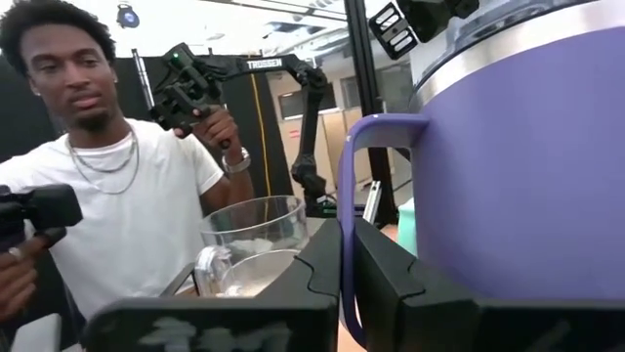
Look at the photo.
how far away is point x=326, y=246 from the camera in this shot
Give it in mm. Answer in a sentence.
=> The distance from the camera to point x=326, y=246 is 80 mm.
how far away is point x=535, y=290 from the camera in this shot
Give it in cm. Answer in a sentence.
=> In camera coordinates, point x=535, y=290 has a depth of 8.0 cm.
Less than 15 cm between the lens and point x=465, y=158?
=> yes
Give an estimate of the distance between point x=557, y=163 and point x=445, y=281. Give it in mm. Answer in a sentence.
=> As the crow flies, point x=557, y=163 to point x=445, y=281 is 45 mm.
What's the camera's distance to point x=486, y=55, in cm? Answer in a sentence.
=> Point x=486, y=55 sits 8.8 cm from the camera.
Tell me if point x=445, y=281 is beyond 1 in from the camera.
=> yes
